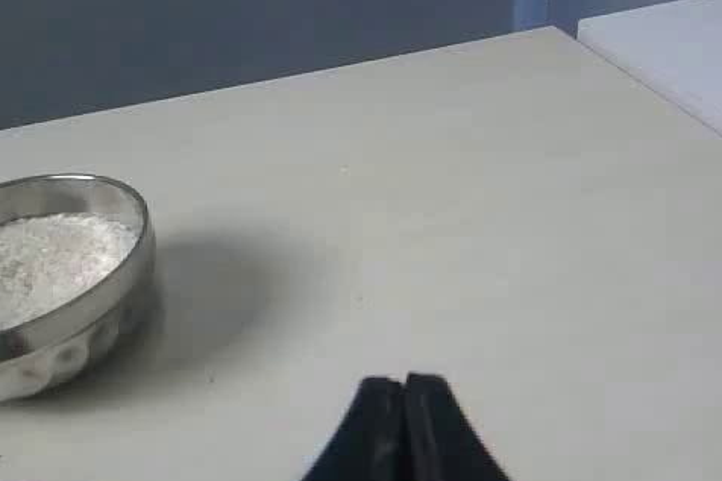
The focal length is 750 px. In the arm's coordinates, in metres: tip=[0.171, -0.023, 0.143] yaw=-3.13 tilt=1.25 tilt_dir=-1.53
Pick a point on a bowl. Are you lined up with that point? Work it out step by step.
Bowl: at (32, 286)
Where the gripper would land if lowered vertically: below the image
Error right in the image ≈ -0.208 m
Error up in the image ≈ 0.214 m
Image right, in the arm's axes = (cos(yaw), sin(yaw)) = (cos(-3.13), sin(-3.13)) = (-1.000, -0.012)
Image up, in the arm's axes = (-sin(yaw), cos(yaw)) = (0.012, -1.000)
Move = error right × image right + error up × image up = -0.208 × (-1.000, -0.012) + 0.214 × (0.012, -1.000) = (0.211, -0.212) m
Goal = tip + move = (0.171, -0.023) + (0.211, -0.212) = (0.382, -0.235) m
Distance to move = √(0.211² + (-0.212)²) = 0.299 m
Lined up (within 0.02 m)? 0.299 ≥ 0.02, so no
